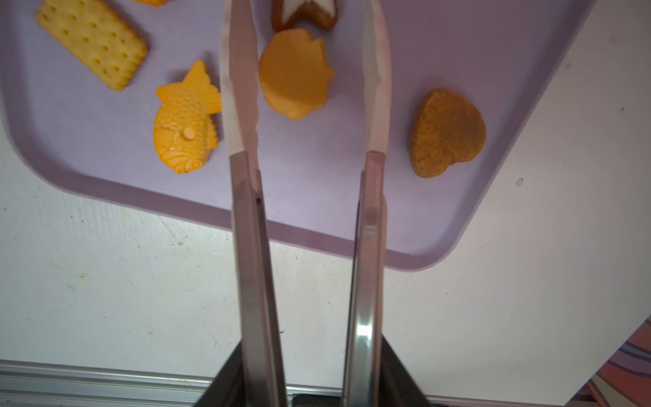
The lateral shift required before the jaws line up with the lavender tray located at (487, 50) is 108 mm right.
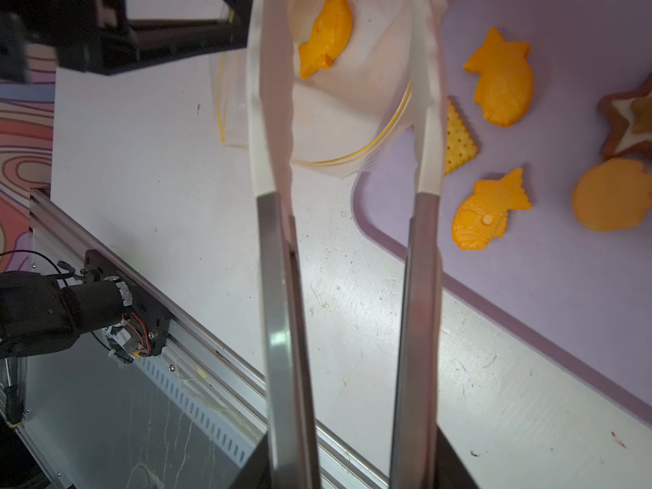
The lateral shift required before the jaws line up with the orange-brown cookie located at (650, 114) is 174 mm right.
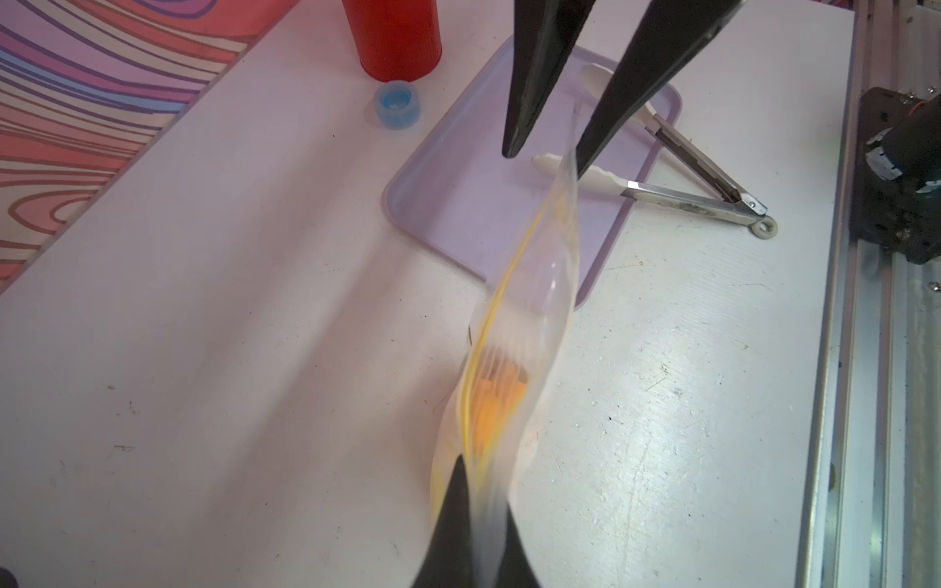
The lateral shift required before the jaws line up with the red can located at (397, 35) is 84 mm left.
